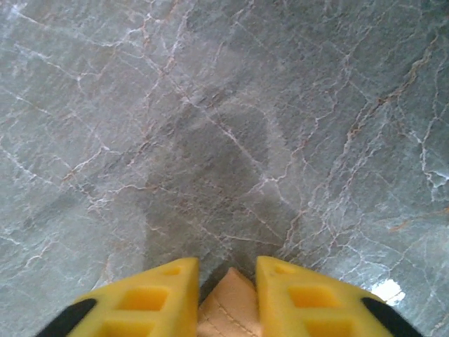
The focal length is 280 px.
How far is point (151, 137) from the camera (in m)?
0.090
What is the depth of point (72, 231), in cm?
9.2
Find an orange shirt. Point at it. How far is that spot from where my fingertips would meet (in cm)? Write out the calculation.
Where the fingertips would meet: pixel (228, 269), depth: about 9.3 cm
Orange shirt: pixel (227, 309), depth: about 8.8 cm
Forward = object depth - fingertip depth = 8.8 - 9.3 = -0.5 cm
Right of the fingertips: about 0.0 cm
Down from the fingertips: about 1.1 cm
Distance = sqrt(forward^2 + right^2 + down^2) = sqrt((-0.5)^2 + 0.0^2 + 1.1^2) = 1.2 cm
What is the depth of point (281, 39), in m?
0.089
